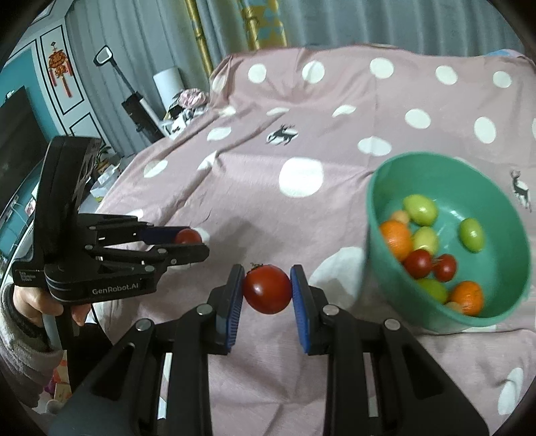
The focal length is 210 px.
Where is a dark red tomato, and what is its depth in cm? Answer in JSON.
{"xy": [267, 288], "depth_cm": 10.7}
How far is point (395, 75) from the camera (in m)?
0.37
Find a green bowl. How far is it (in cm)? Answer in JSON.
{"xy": [397, 174], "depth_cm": 20.1}
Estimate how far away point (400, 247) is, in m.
0.16
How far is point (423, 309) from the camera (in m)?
0.10
